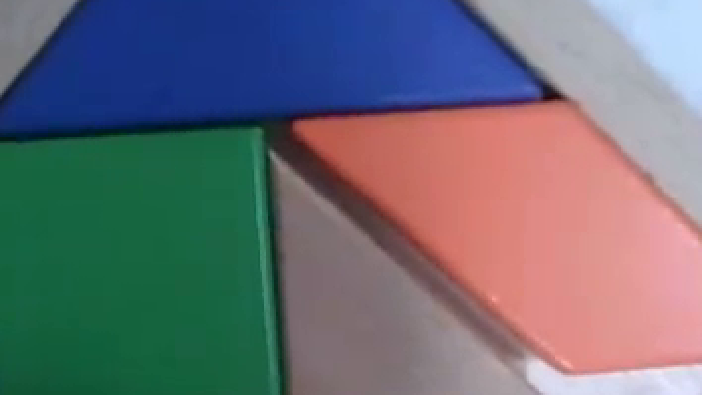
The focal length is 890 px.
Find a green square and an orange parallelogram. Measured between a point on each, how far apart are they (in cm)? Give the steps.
Green square: at (119, 276), depth ≈ 10.9 cm
Orange parallelogram: at (540, 239), depth ≈ 11.4 cm
Offset in the image plane ≈ 5.3 cm
Depth offset = 11.4 - 10.9 = 0.5 cm
Distance = sqrt(offset in the image plane^2 + depth offset^2) = sqrt(5.3^2 + 0.5^2) = 5.3 cm
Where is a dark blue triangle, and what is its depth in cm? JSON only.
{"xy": [264, 18], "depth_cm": 10.6}
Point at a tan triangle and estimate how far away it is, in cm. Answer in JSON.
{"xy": [371, 334], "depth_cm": 11.3}
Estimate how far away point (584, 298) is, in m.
0.116
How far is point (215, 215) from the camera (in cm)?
10.9
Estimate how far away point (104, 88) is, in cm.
10.6
